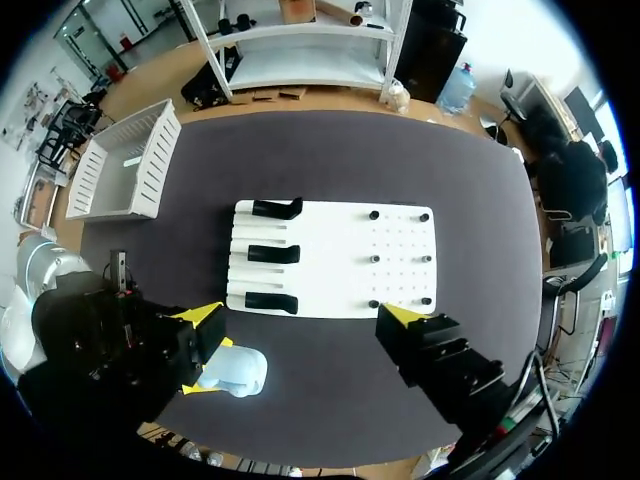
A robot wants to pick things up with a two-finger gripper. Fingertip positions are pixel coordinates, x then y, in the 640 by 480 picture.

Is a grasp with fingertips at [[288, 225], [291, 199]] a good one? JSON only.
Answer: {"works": true}

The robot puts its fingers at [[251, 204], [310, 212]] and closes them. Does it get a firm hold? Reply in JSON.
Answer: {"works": true}

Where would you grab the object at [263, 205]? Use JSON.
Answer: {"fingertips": [[278, 227], [280, 198]]}

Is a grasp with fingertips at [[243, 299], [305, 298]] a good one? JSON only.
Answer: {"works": true}

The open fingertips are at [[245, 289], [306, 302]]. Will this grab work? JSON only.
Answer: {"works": true}

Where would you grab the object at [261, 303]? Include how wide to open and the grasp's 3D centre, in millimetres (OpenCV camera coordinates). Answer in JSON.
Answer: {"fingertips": [[272, 316], [274, 284]], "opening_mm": 42, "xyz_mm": [-43, 86, 259]}

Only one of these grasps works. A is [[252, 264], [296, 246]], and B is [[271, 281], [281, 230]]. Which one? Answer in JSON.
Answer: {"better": "B", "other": "finger_hits_object"}

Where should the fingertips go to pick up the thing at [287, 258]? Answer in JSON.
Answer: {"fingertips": [[275, 272], [277, 239]]}

